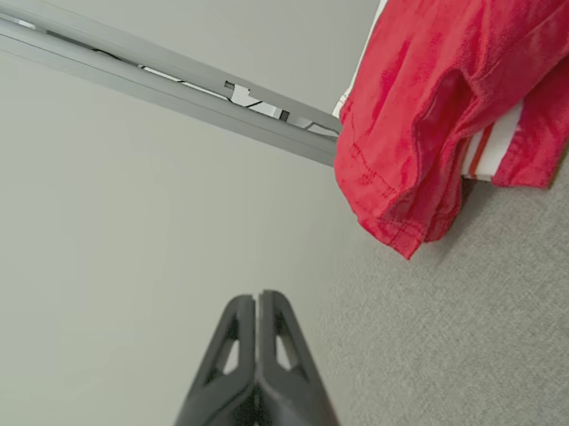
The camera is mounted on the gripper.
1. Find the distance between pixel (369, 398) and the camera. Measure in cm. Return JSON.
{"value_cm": 29.8}
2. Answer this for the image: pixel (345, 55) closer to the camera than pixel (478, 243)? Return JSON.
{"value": false}
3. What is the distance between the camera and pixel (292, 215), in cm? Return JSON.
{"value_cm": 75.3}
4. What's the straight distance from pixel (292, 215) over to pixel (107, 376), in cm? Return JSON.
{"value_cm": 45.9}
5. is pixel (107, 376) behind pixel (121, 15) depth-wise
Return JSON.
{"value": true}
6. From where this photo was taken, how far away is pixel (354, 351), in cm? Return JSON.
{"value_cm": 33.8}
